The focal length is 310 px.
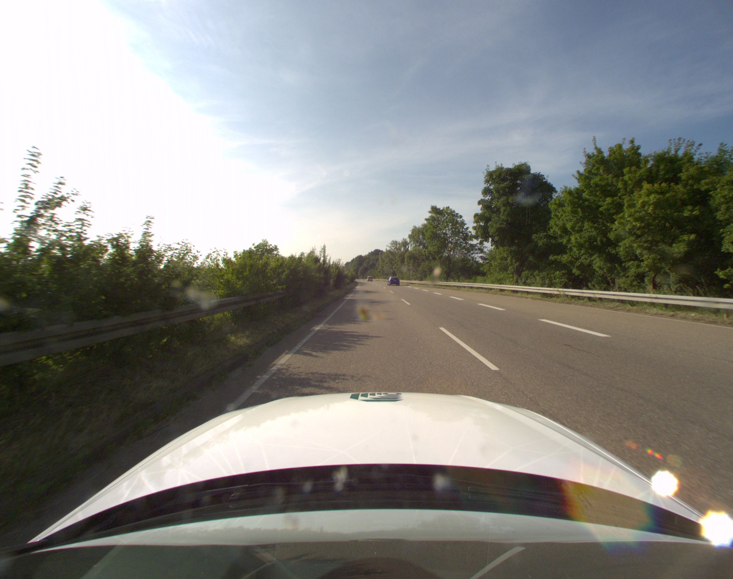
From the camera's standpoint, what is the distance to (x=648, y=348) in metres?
6.44

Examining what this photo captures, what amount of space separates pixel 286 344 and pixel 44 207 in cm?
489

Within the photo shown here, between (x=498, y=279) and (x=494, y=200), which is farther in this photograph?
(x=498, y=279)

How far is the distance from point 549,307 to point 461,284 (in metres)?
18.7

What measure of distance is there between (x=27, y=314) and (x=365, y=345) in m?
5.29

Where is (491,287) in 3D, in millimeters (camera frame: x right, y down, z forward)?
(10754, -186, 26756)

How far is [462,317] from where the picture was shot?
11.4m

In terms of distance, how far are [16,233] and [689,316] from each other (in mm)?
15753

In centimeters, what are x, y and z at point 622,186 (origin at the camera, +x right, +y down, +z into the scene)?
(1292, -513, 1532)

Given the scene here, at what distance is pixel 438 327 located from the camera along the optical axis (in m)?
9.42

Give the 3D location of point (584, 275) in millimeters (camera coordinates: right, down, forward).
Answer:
(13430, -850, 18988)

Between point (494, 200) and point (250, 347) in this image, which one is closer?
point (250, 347)

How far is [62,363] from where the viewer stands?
3666 millimetres

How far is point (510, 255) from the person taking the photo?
86.4 ft

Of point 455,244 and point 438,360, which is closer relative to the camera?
point 438,360

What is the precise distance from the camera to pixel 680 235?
12873 mm

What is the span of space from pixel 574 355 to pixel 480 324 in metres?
3.83

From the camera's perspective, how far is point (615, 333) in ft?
26.2

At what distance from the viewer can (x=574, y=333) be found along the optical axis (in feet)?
26.9

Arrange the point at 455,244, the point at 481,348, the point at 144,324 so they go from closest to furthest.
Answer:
the point at 144,324, the point at 481,348, the point at 455,244

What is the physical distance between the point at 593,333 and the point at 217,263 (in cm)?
948

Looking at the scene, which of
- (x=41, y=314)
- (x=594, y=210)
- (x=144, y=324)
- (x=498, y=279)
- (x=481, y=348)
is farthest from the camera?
(x=498, y=279)

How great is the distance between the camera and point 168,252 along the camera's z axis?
4.84 meters
